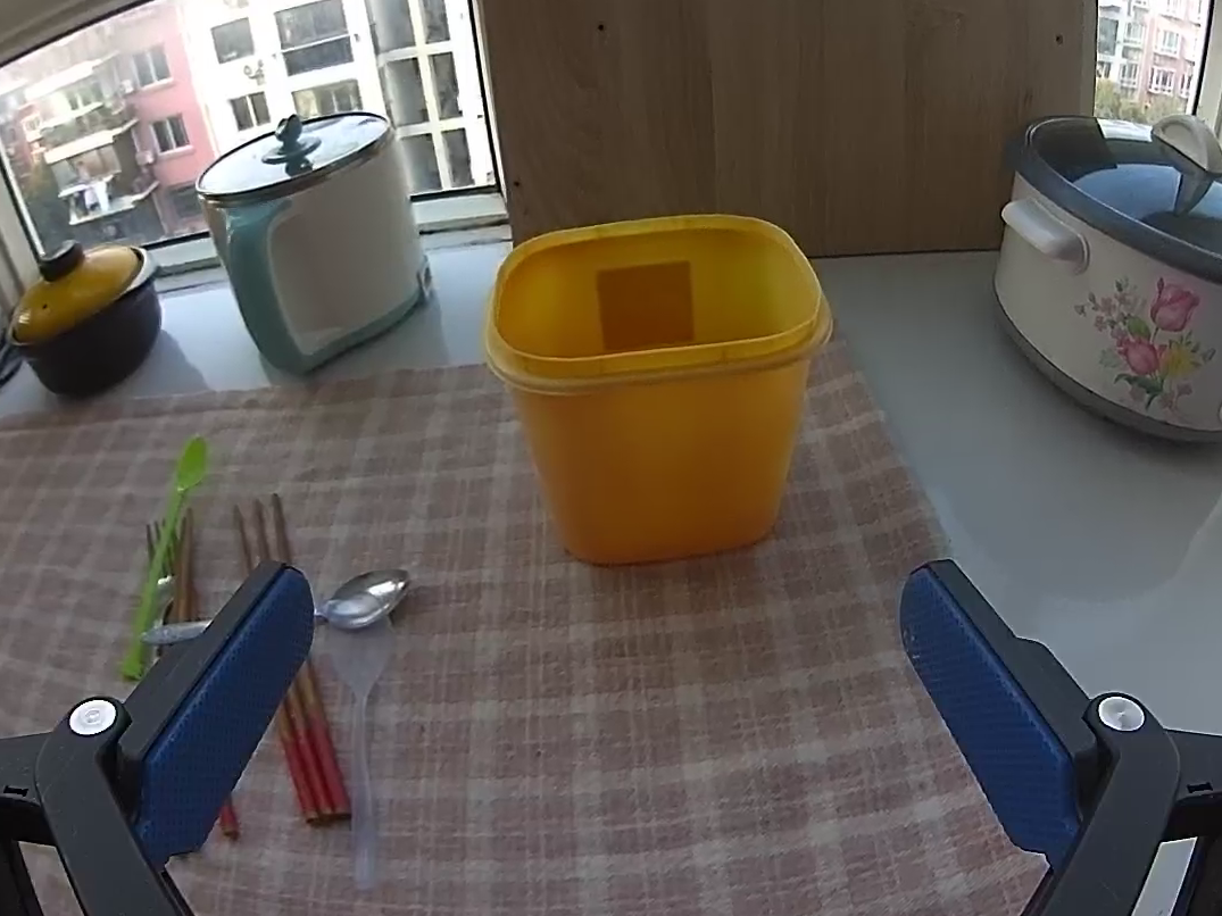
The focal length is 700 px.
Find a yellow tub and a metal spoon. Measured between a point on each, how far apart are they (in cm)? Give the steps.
Yellow tub: at (631, 327), depth ≈ 37.5 cm
Metal spoon: at (366, 599), depth ≈ 32.4 cm
Gap in the image plane ≈ 19.2 cm
Depth gap = 37.5 − 32.4 = 5.1 cm
Straight-line distance = √(gap in the image plane² + depth gap²) = √(19.2² + 5.1²) = 19.9 cm
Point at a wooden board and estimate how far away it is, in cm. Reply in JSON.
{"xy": [801, 9], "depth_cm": 48.3}
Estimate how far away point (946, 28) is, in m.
0.485
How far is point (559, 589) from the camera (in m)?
0.342
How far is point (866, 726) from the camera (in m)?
0.263
